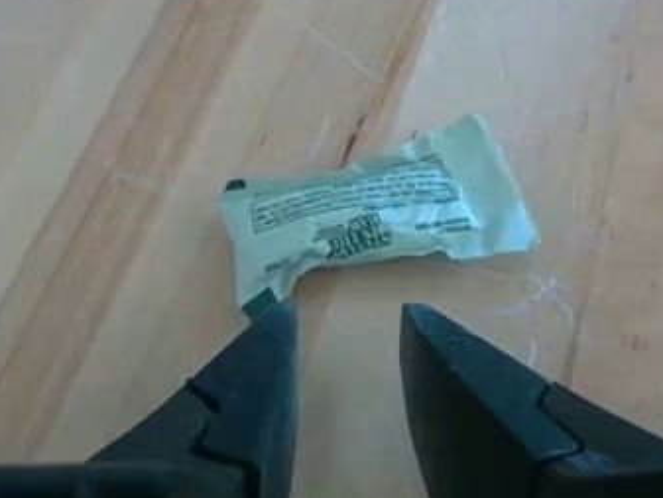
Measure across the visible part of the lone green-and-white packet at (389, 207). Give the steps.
Actual span ≈ 5.6 cm
Endpoints: (232, 245), (514, 178)
Apparent span = sqrt((514 - 232)^2 + (245 - 178)^2) = 290 px
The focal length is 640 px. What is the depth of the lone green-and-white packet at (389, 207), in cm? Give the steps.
Distance from the camera = focal length * actual span / apparent span = 640 * 5.6 / 290 = 12.4 cm
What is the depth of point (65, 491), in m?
0.035
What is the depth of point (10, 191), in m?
0.151
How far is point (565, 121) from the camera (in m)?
0.135
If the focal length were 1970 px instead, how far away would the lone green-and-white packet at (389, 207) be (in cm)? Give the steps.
Distance from the camera = focal length * actual span / apparent span = 1970 * 5.6 / 290 = 38.0 cm
